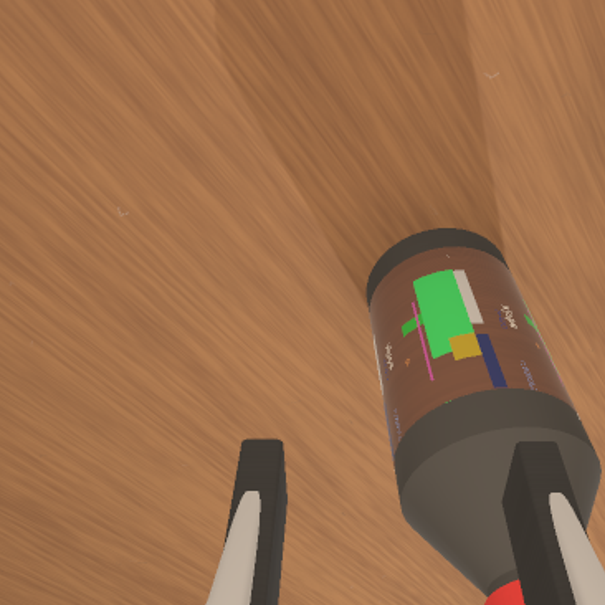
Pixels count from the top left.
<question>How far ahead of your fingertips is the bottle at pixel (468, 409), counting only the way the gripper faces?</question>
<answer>Measured along the approach axis, the fingertips are short of the bottle at pixel (468, 409) by 2.6 inches.</answer>
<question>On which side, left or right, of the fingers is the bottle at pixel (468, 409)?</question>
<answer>Compared with the jaws, the bottle at pixel (468, 409) is off to the right.</answer>
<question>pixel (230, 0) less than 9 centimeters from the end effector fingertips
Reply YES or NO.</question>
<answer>NO</answer>
